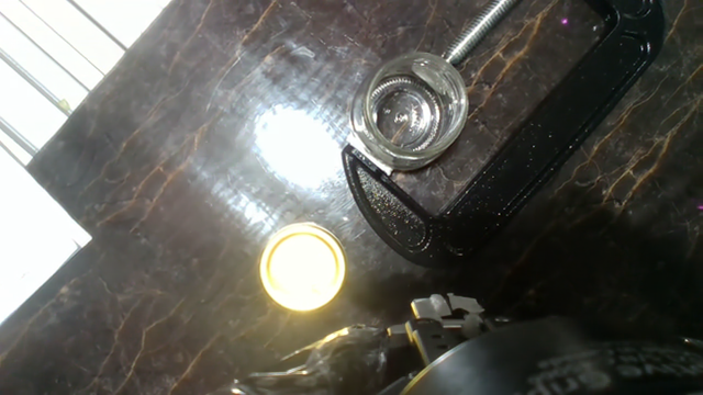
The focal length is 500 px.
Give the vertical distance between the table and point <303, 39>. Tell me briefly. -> Its height is 0.0 centimeters.
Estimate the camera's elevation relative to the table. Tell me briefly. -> The camera is at 41.7 centimeters.
